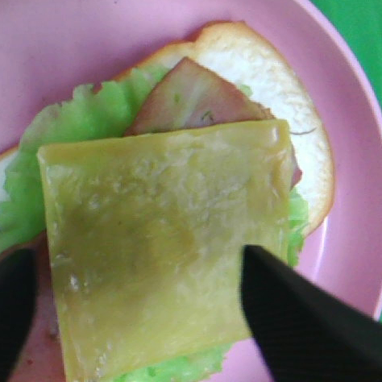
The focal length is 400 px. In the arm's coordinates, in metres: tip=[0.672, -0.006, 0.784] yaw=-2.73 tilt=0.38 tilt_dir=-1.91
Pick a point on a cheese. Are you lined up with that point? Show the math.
Cheese: at (163, 246)
Spot straight below the gripper: (130, 267)
Offset right in the picture ≈ 0.011 m
Offset up in the picture ≈ 0.006 m
Picture right, in the arm's axes = (cos(yaw), sin(yaw)) = (cos(-2.73), sin(-2.73)) = (-0.916, -0.400)
Picture up, in the arm's axes = (-sin(yaw), cos(yaw)) = (0.400, -0.916)
Move = offset right · picture right + offset up · picture up = 0.011 · (-0.916, -0.400) + 0.006 · (0.400, -0.916) = (-0.008, -0.010) m
New position = tip + move = (0.672, -0.006) + (-0.008, -0.010) = (0.664, -0.016) m
Distance to move = √((-0.008)² + (-0.010)²) = 0.013 m
Lined up (within 0.02 m)? 0.013 < 0.02, so yes
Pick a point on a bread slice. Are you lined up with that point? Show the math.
Bread slice: at (243, 60)
Spot straight below the gripper: (130, 267)
Offset right in the picture ≈ 0.047 m
Offset up in the picture ≈ 0.071 m
Picture right, in the arm's axes = (cos(yaw), sin(yaw)) = (cos(-2.73), sin(-2.73)) = (-0.916, -0.400)
Picture up, in the arm's axes = (-sin(yaw), cos(yaw)) = (0.400, -0.916)
Move = offset right · picture right + offset up · picture up = 0.047 · (-0.916, -0.400) + 0.071 · (0.400, -0.916) = (-0.015, -0.084) m
New position = tip + move = (0.672, -0.006) + (-0.015, -0.084) = (0.657, -0.090) m
Distance to move = √((-0.015)² + (-0.084)²) = 0.085 m
Lined up (within 0.02 m)? 0.085 ≥ 0.02, so no
